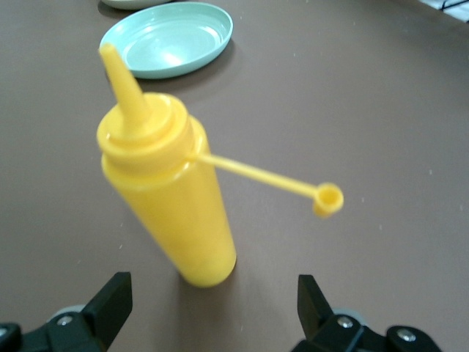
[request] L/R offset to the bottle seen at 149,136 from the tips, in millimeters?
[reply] 22 mm to the left
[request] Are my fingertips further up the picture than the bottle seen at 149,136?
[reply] no
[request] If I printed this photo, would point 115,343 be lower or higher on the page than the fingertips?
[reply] lower
